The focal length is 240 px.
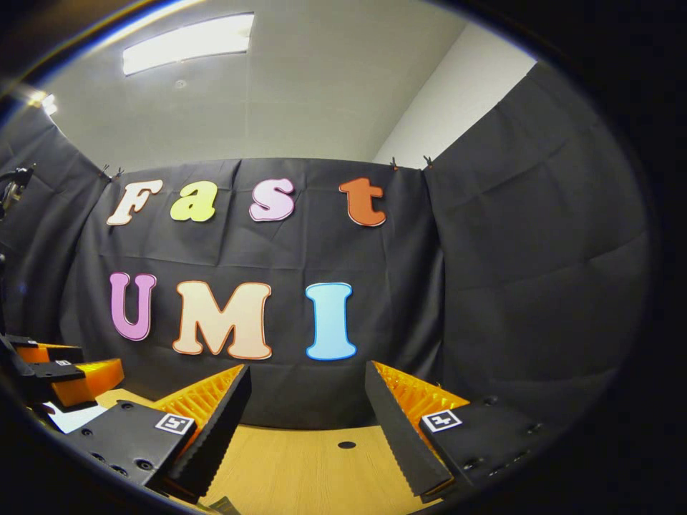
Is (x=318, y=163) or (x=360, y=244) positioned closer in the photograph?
(x=360, y=244)

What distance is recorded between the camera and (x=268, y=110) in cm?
172.3

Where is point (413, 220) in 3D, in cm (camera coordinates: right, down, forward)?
(31.7, -18.5, 97.0)

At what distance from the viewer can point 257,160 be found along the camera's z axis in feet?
3.27

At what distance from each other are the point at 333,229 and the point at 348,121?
6.077 ft

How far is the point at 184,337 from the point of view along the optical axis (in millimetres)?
601

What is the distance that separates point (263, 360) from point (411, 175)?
3.840 feet

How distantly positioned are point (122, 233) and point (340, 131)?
2.28 m

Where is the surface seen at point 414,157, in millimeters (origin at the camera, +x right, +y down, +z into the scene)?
(604, -916, 1623)

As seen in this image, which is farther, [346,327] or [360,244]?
[360,244]

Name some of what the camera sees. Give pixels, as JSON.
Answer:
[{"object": "table", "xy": [295, 466]}]

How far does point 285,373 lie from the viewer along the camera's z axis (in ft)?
2.10

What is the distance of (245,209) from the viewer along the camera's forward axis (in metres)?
0.87

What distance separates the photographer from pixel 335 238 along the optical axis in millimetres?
882

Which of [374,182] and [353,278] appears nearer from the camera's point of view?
[353,278]

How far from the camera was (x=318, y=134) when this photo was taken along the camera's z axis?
2.17 m

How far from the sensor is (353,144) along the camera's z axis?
92.39 inches

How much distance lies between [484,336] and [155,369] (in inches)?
45.86
